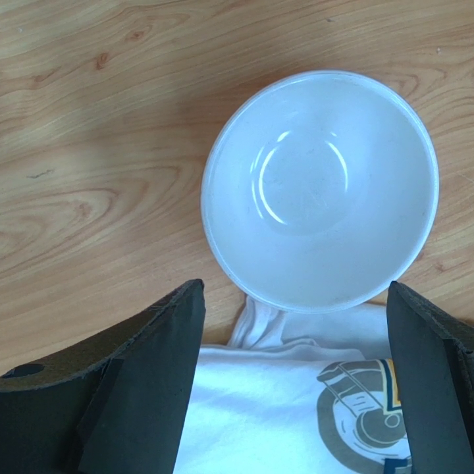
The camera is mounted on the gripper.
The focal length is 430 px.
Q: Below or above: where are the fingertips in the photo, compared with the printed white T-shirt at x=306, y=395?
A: Above
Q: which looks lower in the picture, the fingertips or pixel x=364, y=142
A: The fingertips
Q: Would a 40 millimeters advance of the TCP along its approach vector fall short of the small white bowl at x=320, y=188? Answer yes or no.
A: Yes
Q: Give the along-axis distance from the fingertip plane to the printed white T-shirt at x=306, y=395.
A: 16 millimeters
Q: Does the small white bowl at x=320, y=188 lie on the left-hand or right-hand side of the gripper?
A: Right
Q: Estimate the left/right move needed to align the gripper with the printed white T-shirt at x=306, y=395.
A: 6 millimeters right
